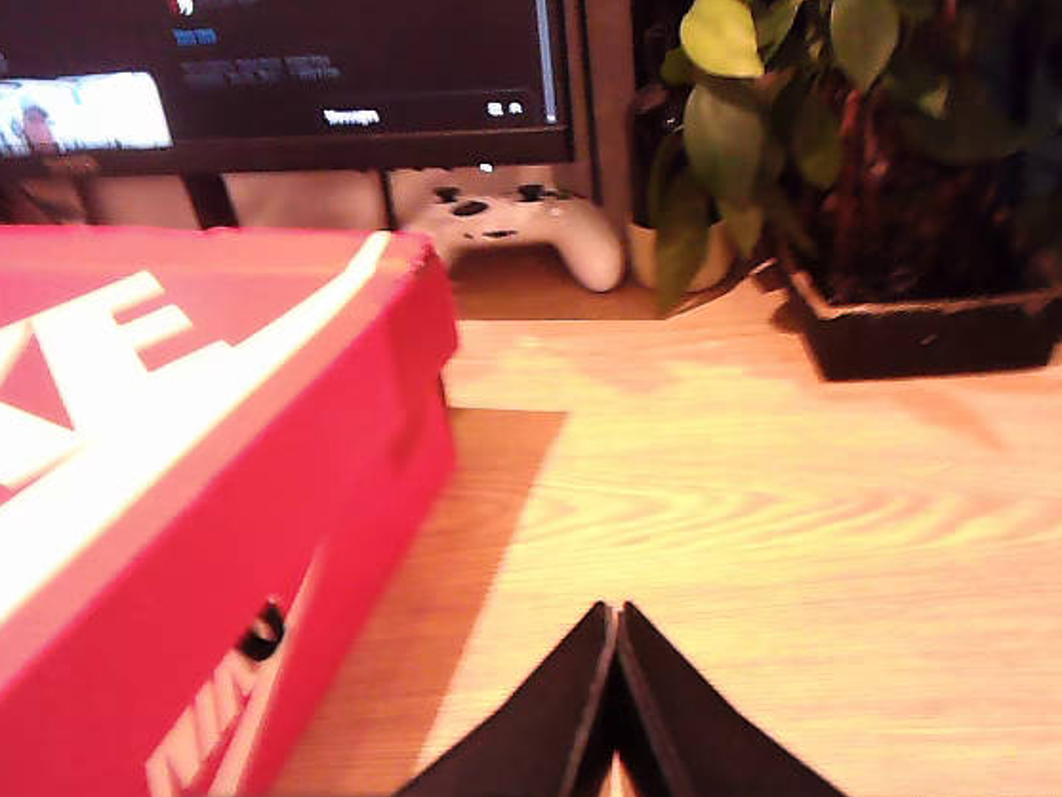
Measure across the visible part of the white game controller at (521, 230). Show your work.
Actual size ~ 13.8 cm
Opposite edges: (422, 213), (621, 247)
Size in the image = sqrt((621 - 422)**2 + (247 - 213)**2) = 202 px
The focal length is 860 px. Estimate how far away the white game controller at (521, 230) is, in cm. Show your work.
Depth = focal length * actual size / size in the image = 860 * 13.8 / 202 = 58.8 cm
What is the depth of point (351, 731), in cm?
29.0
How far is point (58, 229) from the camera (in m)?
0.386
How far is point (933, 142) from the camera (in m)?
0.413
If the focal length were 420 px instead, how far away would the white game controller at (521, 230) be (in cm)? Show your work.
Depth = focal length * actual size / size in the image = 420 * 13.8 / 202 = 28.7 cm
